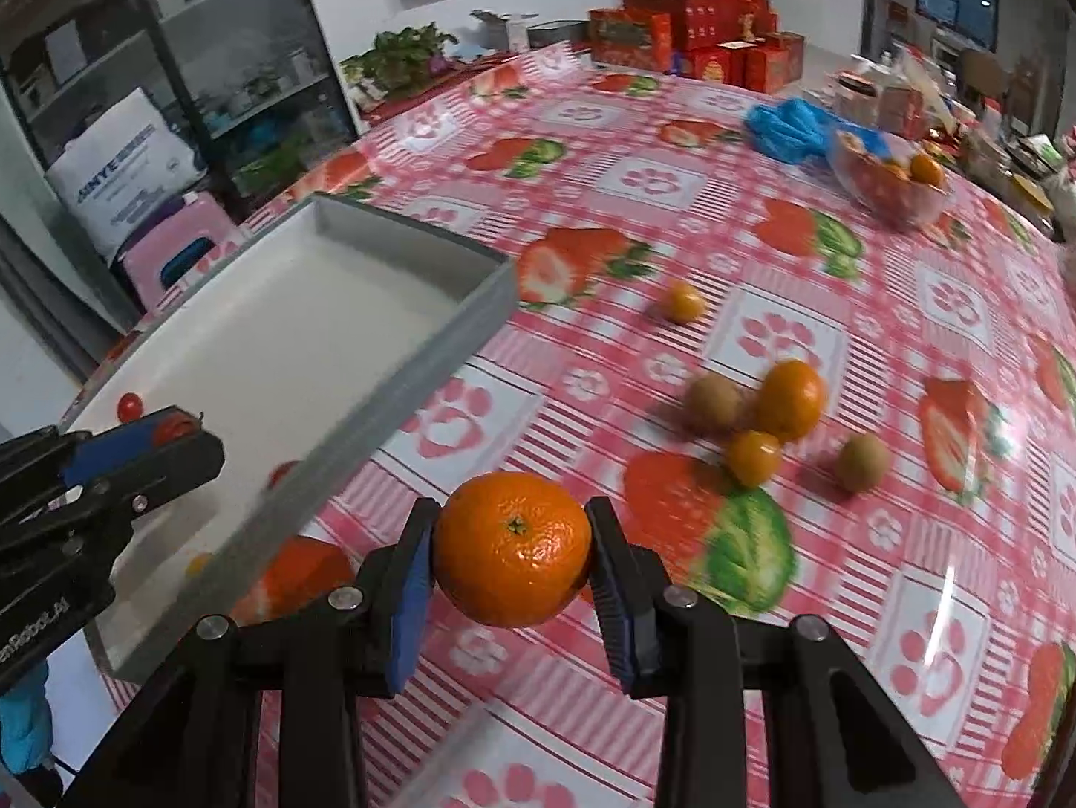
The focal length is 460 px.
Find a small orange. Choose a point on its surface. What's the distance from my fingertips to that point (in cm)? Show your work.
Where the fingertips would meet: at (513, 522), depth ≈ 12.9 cm
Small orange: at (511, 547), depth ≈ 9.3 cm
Forward = object depth - fingertip depth = 9.3 - 12.9 = -3.6 cm
Right of the fingertips ≈ -0.1 cm
Down from the fingertips ≈ -0.5 cm
Straight-line distance = sqrt(forward^2 + right^2 + down^2) = sqrt((-3.6)^2 + (-0.1)^2 + (-0.5)^2) = 3.6 cm
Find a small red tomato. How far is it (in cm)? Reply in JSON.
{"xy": [131, 406], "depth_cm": 23.6}
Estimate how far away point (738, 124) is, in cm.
37.4
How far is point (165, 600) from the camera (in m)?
0.17
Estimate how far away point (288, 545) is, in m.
0.19
